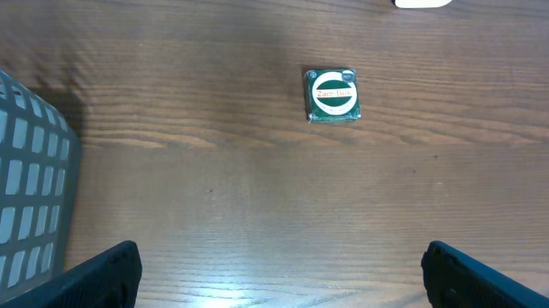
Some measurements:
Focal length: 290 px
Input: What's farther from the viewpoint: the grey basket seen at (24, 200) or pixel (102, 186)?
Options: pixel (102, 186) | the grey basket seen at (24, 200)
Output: pixel (102, 186)
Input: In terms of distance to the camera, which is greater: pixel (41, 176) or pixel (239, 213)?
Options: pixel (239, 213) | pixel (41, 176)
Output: pixel (239, 213)
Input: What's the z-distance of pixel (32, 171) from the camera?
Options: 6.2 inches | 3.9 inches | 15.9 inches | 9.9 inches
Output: 9.9 inches
